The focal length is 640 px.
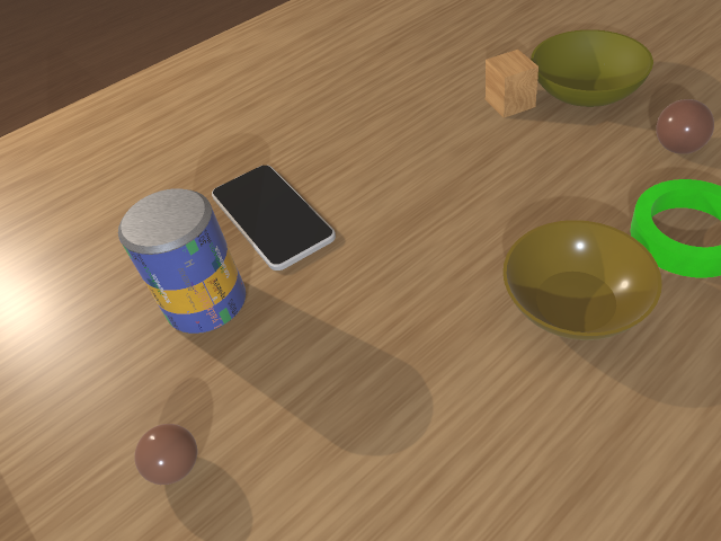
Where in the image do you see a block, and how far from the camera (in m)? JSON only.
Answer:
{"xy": [510, 82], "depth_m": 0.697}

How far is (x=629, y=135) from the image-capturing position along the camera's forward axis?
0.677 metres

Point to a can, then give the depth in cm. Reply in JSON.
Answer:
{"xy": [184, 259], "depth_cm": 50.6}

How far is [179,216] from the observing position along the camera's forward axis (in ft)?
1.685

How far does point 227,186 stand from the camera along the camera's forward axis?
0.697 meters

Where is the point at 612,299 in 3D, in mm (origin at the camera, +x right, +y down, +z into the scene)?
(214, 24, 530)

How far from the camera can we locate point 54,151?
80.0cm

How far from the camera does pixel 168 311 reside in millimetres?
554

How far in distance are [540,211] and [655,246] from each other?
0.385 ft

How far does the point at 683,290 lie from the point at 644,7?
51.3 centimetres

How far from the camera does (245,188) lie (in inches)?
27.17

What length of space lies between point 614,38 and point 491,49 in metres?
0.158

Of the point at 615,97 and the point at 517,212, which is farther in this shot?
the point at 615,97

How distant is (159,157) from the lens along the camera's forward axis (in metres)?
0.764

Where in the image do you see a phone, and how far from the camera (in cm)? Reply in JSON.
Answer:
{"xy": [273, 216], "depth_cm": 65.3}

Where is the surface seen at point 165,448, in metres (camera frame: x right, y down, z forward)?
(-0.136, 0.124, 0.456)

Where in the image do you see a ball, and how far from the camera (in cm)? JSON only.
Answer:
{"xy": [166, 454], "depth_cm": 45.5}

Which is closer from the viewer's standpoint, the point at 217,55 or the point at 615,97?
the point at 615,97

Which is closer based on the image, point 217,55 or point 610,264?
point 610,264

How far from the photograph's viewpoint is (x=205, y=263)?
0.521 metres

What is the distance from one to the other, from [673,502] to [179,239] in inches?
15.72
